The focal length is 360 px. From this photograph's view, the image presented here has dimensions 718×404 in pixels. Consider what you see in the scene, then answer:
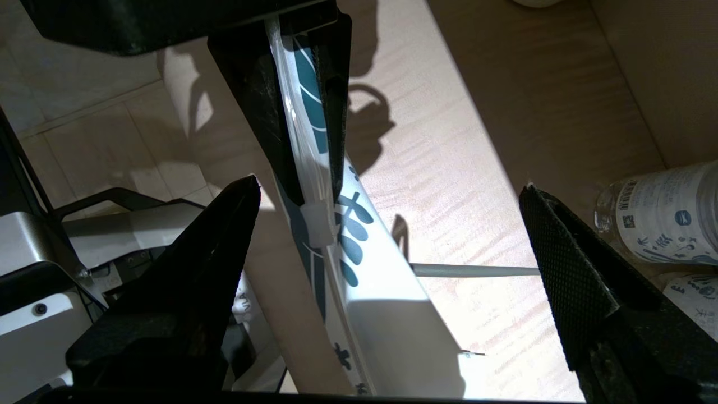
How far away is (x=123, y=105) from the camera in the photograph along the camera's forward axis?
101.9cm

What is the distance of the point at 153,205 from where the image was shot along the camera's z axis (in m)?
0.760

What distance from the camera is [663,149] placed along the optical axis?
1.037ft

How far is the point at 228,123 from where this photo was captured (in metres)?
0.255

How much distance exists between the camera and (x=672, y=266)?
0.291 meters

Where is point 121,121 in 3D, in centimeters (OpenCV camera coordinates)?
(-67.8, -22.3, 101.3)

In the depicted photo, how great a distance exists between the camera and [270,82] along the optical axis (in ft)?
0.348

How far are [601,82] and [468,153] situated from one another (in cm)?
14.9

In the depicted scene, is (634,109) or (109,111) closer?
(634,109)

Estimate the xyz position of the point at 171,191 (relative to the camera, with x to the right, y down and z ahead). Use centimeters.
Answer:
(-53.1, -2.6, 100.5)

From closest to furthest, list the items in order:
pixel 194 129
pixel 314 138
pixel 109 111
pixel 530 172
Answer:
pixel 314 138, pixel 194 129, pixel 530 172, pixel 109 111

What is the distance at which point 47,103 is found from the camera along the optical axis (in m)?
0.993

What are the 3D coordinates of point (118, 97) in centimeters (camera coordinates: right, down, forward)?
(-69.3, -29.3, 102.1)

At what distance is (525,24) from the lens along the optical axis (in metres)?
0.314

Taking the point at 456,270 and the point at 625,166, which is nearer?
the point at 456,270

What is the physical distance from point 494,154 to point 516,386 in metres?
0.179

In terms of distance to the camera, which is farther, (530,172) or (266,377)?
(266,377)

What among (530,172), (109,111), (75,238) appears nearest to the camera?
(530,172)

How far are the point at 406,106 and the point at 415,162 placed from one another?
0.046 m

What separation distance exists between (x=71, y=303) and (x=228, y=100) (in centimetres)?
26.7

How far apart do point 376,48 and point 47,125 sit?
1122mm

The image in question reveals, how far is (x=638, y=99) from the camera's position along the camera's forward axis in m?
0.319

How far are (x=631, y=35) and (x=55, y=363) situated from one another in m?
0.550
